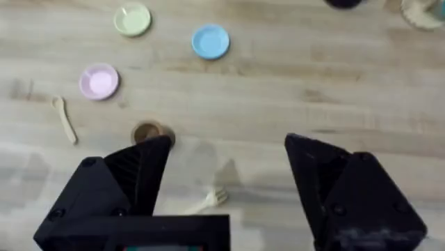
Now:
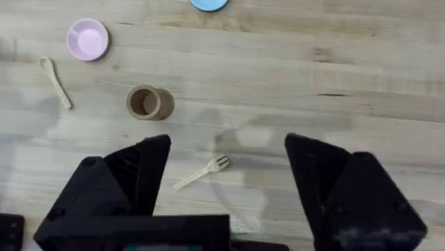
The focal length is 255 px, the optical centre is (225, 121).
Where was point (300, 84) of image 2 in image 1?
[294, 122]
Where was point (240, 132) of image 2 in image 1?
[238, 166]
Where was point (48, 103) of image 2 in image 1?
[54, 138]
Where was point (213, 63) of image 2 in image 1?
[213, 102]
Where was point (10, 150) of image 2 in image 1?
[8, 185]
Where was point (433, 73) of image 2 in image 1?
[415, 112]
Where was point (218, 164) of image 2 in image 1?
[217, 198]
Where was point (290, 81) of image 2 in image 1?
[285, 119]
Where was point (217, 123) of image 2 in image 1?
[216, 158]
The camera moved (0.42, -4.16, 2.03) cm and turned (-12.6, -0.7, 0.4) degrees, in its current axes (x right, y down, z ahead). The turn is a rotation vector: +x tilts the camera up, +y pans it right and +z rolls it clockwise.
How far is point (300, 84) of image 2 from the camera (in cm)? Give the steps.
Match in image 1: (294, 122)
Lens distortion: small
Without the rotation = (294, 122) rotated by (12.6, 0.7, -0.4) degrees = (299, 64)
Parallax in y = 64 - 84 = -20 px
Pixels from centre = 64 - 121 = -57 px
Depth = (focal length * move down - pixels from centre * move ahead) / parallax = (255 * (-4.16) - (-57) * 2.03) / (-20) = (-1060.8 - (-115.71)) / (-20) = -945.09 / (-20) = 47.3 cm
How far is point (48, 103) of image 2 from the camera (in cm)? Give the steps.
Match in image 1: (54, 138)
Lens distortion: small
Without the rotation = (54, 138) rotated by (12.6, 0.7, -0.4) degrees = (57, 83)
Parallax in y = 83 - 103 = -20 px
Pixels from centre = 83 - 121 = -38 px
Depth = (focal length * move down - pixels from centre * move ahead) / parallax = (255 * (-4.16) - (-38) * 2.03) / (-20) = (-1060.8 - (-77.14)) / (-20) = -983.66 / (-20) = 49.2 cm
